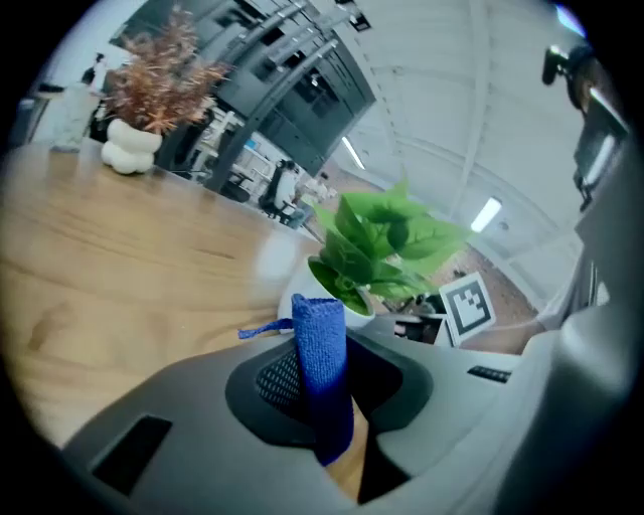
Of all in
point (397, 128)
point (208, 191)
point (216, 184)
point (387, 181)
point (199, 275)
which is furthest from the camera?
point (387, 181)

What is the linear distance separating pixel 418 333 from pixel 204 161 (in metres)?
2.37

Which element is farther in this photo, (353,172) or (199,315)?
(353,172)

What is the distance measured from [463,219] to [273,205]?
12.779ft

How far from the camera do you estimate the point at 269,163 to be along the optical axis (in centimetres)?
263.5

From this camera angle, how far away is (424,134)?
1787 millimetres

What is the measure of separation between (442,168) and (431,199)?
3.532 feet

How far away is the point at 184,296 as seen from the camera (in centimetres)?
10.9

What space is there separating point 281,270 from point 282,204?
2150 millimetres

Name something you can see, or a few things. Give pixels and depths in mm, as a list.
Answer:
- blue cloth (322, 346): 75 mm

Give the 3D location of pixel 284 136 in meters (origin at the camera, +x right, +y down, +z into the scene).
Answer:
(-0.173, -0.523, 0.555)

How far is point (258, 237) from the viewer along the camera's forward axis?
1.050 ft

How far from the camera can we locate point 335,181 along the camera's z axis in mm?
3942

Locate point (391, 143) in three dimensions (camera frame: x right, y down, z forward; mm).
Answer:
(1286, -2125, 2348)

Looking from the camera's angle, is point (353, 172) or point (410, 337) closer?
point (410, 337)

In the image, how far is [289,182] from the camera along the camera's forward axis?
2127 mm

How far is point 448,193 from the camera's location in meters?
2.46

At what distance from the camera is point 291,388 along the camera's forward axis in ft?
0.23
